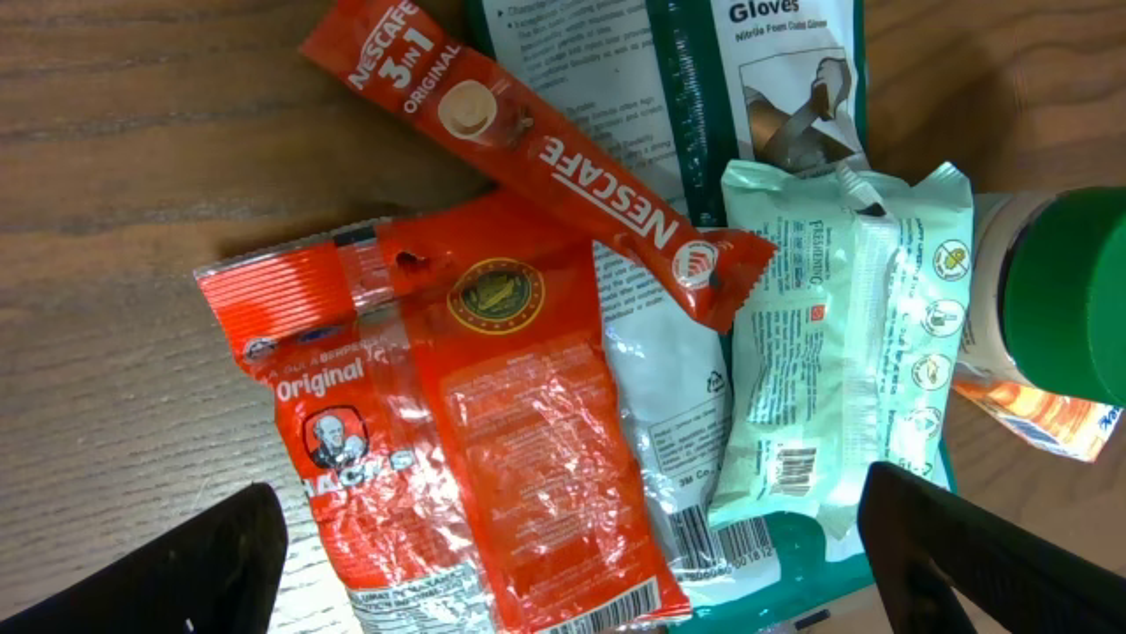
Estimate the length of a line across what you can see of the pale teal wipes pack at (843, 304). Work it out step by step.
Physical size ≈ 13.2 cm
Edge pixels: (833, 536), (849, 170)
Size in pixels = √((849 − 833)² + (536 − 170)²) = 366 px
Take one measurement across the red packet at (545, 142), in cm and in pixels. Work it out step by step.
Physical size ≈ 2.7 cm
Edge pixels: (514, 190), (563, 117)
Size in pixels = √((563 − 514)² + (190 − 117)²) = 88 px
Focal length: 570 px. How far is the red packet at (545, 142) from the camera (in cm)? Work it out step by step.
Distance = focal length × physical size / size in pixels = 570 × 2.7 / 88 = 17.5 cm
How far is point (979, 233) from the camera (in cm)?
18.8
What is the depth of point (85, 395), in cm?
16.5
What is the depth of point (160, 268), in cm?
16.6
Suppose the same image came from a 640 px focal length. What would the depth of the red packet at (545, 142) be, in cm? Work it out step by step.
Distance = focal length × physical size / size in pixels = 640 × 2.7 / 88 = 19.6 cm
